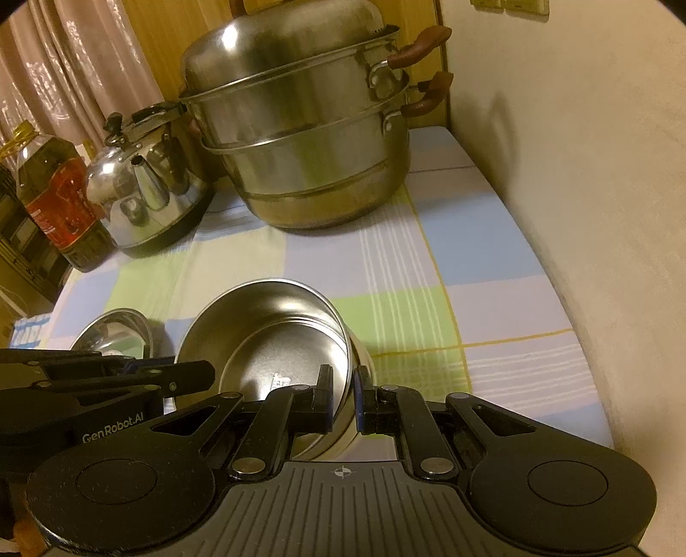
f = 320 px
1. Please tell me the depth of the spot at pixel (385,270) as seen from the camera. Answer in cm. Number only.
35.0
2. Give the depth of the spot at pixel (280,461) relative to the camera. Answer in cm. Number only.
6.3
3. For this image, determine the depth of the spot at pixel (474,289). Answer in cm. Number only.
30.8
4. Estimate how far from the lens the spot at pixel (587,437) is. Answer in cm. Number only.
19.1
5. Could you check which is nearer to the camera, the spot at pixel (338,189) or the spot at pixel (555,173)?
spot at pixel (555,173)
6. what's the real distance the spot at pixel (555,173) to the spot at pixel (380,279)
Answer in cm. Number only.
22.2
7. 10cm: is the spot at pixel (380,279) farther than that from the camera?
Yes
